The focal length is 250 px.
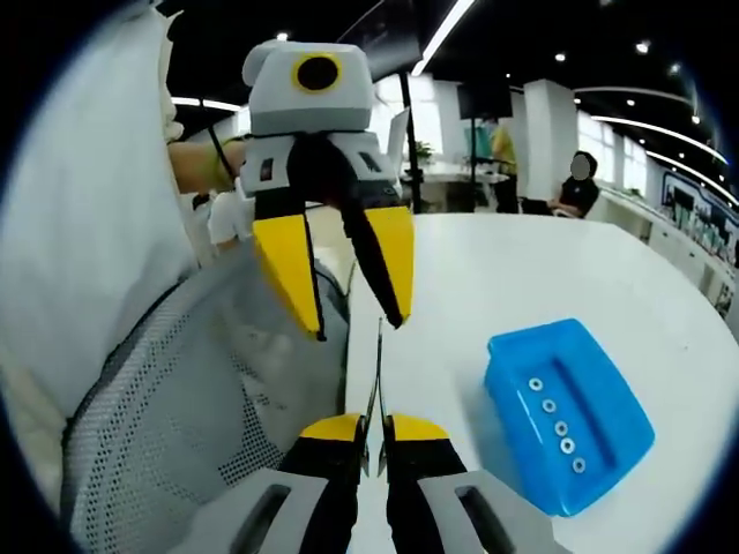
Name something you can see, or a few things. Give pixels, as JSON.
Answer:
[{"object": "tweezers", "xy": [378, 387]}]

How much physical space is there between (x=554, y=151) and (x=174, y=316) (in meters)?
4.17

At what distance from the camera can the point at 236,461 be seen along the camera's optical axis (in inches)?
5.49

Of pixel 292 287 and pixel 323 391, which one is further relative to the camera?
pixel 323 391

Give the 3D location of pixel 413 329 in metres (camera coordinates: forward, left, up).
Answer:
(0.296, -0.051, -0.041)

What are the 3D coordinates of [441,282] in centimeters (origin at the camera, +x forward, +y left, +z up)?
(37.9, -11.0, 2.2)

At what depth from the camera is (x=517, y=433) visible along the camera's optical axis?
14.3 centimetres

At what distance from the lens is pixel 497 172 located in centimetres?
185.0

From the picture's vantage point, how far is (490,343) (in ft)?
0.63

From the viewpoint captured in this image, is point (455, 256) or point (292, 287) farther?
point (455, 256)

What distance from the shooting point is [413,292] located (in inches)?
14.27

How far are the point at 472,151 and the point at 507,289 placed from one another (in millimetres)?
1611

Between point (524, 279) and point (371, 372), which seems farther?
point (524, 279)

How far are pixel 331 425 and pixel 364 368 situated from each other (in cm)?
16.6

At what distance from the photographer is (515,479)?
0.418 ft

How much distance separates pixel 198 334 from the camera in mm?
154

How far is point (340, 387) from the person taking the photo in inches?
9.97

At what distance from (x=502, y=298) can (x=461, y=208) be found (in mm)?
2489
